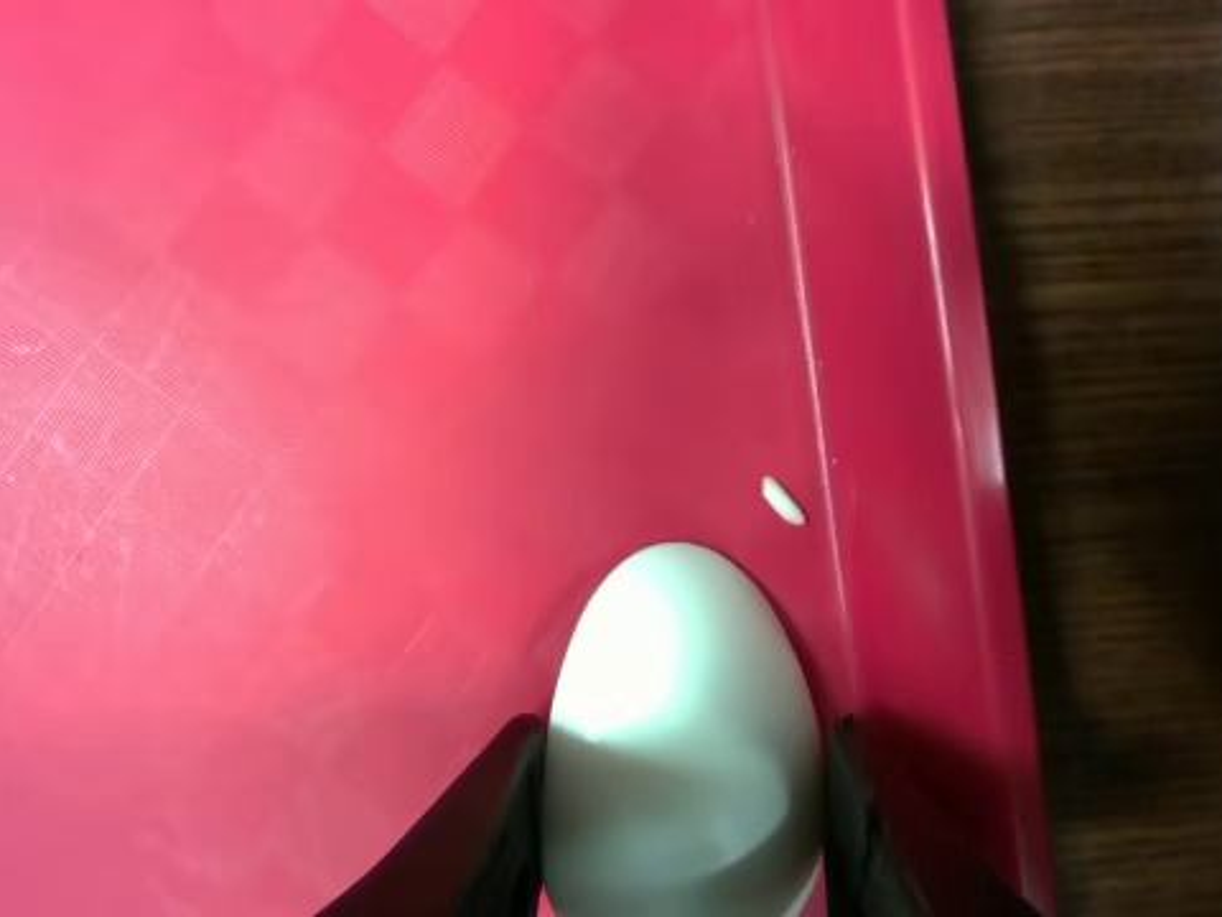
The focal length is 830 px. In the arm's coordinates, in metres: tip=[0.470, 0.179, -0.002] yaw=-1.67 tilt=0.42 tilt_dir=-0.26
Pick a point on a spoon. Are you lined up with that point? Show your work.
Spoon: pixel (678, 689)
Spot straight below the gripper: (679, 759)
Error right in the picture: about -0.001 m
Error up in the picture: about 0.010 m
Picture right, in the arm's axes = (cos(yaw), sin(yaw)) = (cos(-1.67), sin(-1.67)) = (-0.099, -0.995)
Picture up, in the arm's axes = (-sin(yaw), cos(yaw)) = (0.995, -0.099)
Move = error right * picture right + error up * picture up = -0.001 * (-0.099, -0.995) + 0.010 * (0.995, -0.099) = (0.010, 0.000) m
Target = tip + move = (0.470, 0.179) + (0.010, 0.000) = (0.480, 0.179) m
Length of the move = sqrt(0.010^2 + 0.000^2) = 0.010 m
Lined up (within 0.02 m)? 0.010 < 0.02, so yes
